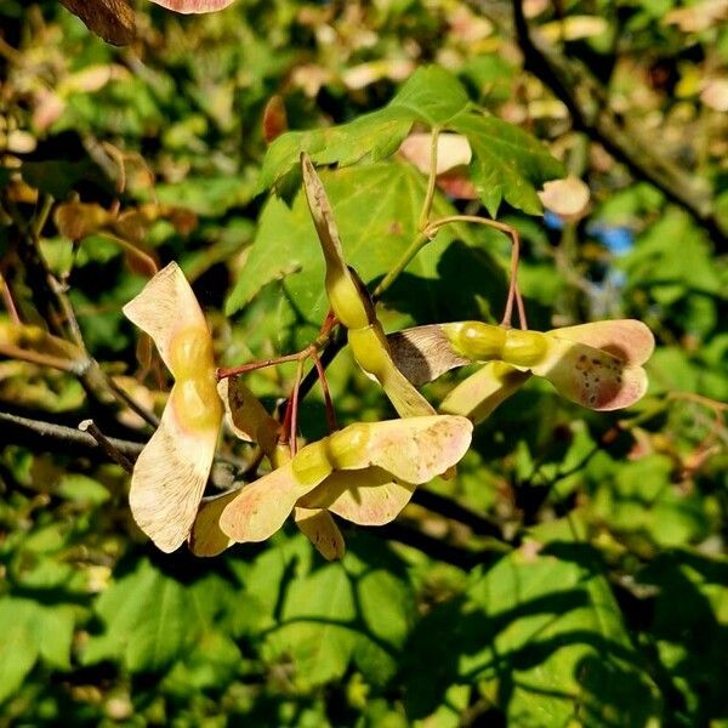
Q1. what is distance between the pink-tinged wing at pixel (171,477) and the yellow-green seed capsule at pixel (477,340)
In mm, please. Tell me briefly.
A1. Estimated: 49 millimetres.

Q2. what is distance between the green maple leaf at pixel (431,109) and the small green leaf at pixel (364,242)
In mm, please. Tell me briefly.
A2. Estimated: 27 millimetres.

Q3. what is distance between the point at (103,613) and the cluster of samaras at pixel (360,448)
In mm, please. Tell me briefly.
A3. Estimated: 156 millimetres.

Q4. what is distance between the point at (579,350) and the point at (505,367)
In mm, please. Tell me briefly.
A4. Estimated: 11 millimetres.

